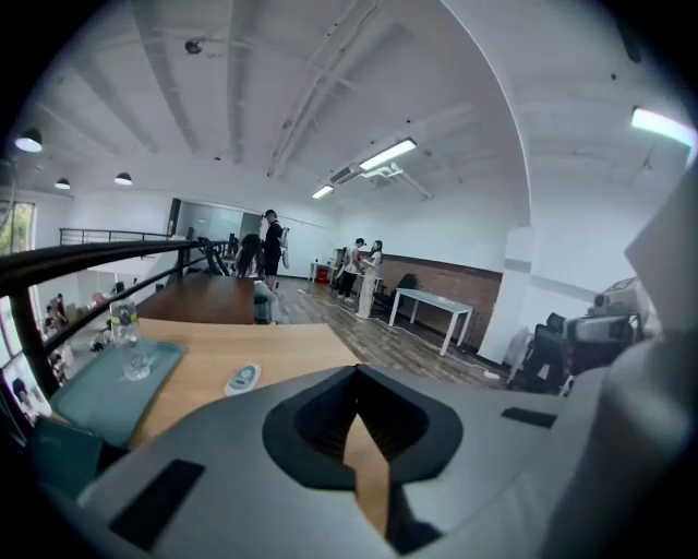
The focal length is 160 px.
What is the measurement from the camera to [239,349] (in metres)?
0.434

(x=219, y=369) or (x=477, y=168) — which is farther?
(x=477, y=168)

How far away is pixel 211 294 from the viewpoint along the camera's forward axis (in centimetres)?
82.9

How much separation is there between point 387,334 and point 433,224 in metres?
2.357

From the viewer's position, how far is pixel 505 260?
187.7 cm

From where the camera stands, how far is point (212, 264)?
1414mm

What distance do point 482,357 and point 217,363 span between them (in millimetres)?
3134

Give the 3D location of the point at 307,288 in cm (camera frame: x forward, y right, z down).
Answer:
(462.5, -129.0, 16.0)

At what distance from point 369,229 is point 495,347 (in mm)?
4064

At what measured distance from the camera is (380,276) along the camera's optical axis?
4.284m

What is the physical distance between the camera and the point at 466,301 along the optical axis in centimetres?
255.0

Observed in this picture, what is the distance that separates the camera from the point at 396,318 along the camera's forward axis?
356.7 centimetres

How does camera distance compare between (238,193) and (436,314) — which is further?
(238,193)

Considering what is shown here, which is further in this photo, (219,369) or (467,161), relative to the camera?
(467,161)

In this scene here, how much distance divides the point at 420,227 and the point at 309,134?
3024 millimetres

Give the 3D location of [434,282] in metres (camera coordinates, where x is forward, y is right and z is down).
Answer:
(3.072, 1.638, -0.020)

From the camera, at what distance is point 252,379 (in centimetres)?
32.6
